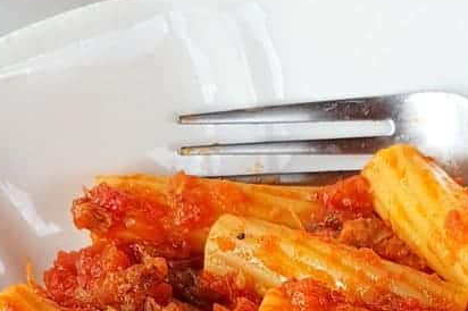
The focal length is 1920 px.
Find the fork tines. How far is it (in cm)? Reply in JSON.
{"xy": [287, 139], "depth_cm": 34.9}
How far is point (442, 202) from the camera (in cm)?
32.8
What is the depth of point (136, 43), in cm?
34.8
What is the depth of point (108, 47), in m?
0.347
